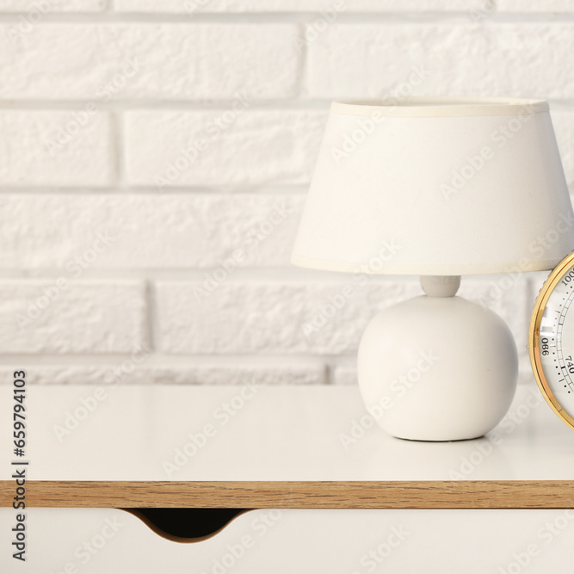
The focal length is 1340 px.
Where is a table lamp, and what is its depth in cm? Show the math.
Location: (439, 237)
Opposite edges: (434, 439), (439, 98)
Span in the image = √((439 - 434)² + (439 - 98)²) = 341 px
Physical span ≈ 20.4 cm
Depth = focal length · physical span / span in the image = 1340 · 20.4 / 341 = 80.2 cm
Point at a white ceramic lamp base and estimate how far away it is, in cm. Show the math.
Location: (437, 367)
Opposite edges: (358, 368), (516, 363)
Span in the image = √((516 - 358)² + (368 - 363)²) = 158 px
Physical span ≈ 9.9 cm
Depth = focal length · physical span / span in the image = 1340 · 9.9 / 158 = 84.0 cm
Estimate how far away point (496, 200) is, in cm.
79.3
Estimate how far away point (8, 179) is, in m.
1.04
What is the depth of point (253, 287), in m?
1.06
